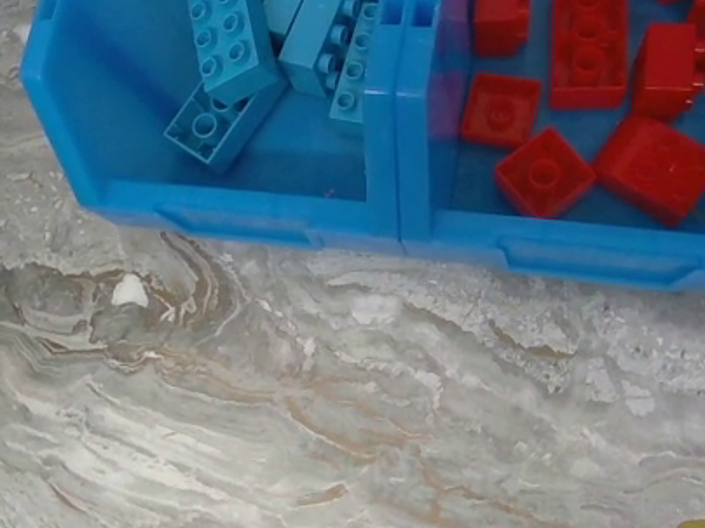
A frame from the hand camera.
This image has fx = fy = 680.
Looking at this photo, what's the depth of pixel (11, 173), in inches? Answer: 15.5 in
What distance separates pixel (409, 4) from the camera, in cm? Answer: 24.3 cm
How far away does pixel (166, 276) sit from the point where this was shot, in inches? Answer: 14.1 in
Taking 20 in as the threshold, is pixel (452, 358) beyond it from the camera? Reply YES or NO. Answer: NO
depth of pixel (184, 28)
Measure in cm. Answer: 37.8 cm
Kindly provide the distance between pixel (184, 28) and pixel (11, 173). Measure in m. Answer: 0.133 m
